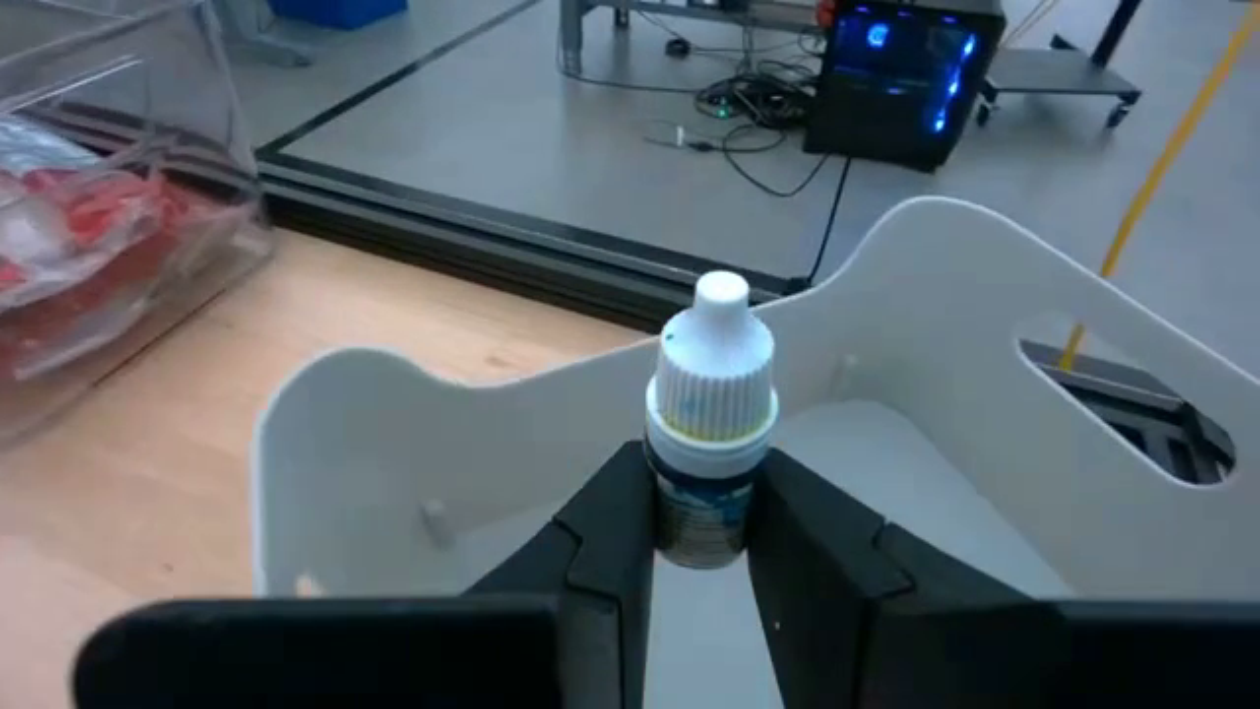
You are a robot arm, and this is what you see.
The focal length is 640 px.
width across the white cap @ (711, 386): 15 mm
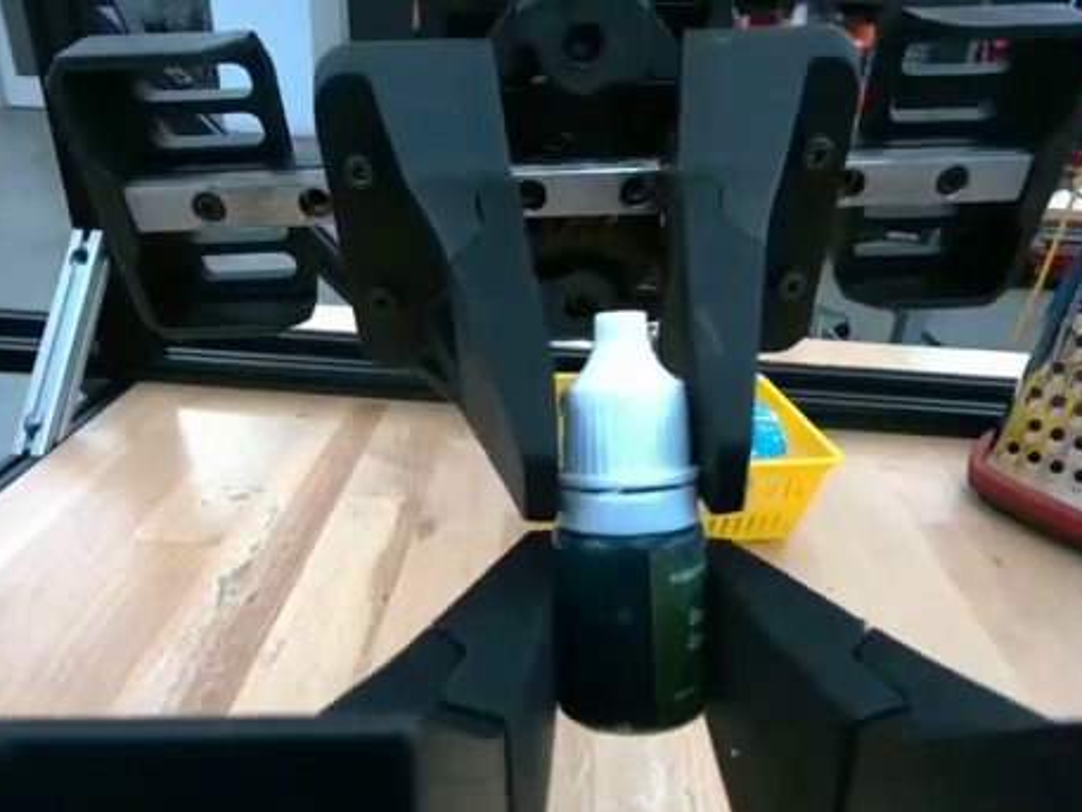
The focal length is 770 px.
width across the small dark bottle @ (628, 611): 16 mm
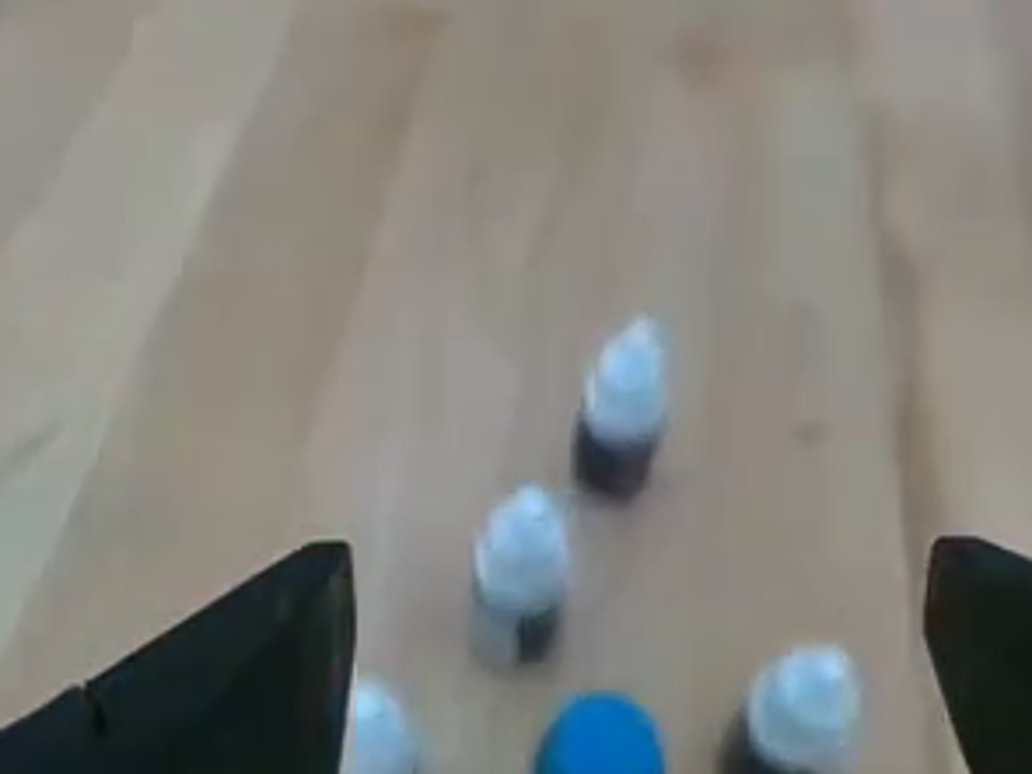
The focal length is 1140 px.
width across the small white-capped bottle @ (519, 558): 18 mm
